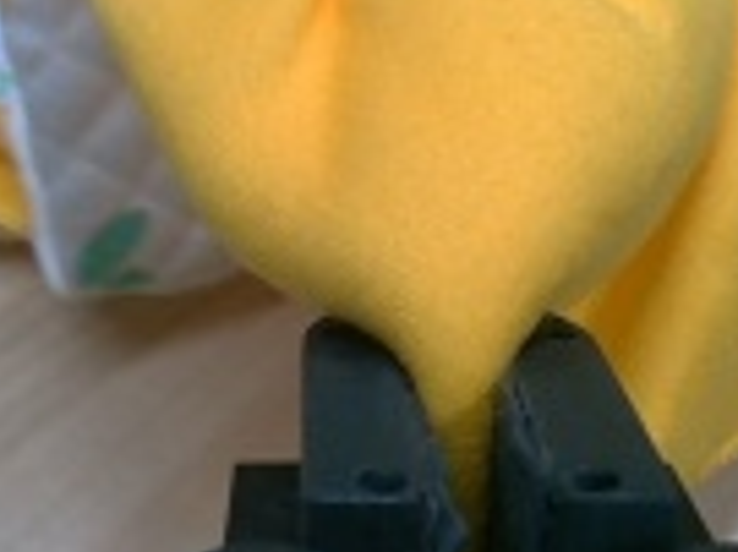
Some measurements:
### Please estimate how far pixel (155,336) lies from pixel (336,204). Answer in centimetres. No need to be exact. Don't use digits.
Ten centimetres

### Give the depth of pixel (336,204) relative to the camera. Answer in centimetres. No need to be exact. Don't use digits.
Ten centimetres

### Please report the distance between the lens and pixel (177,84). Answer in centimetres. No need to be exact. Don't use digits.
Eleven centimetres

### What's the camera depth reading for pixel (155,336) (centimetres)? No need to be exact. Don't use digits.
Nineteen centimetres

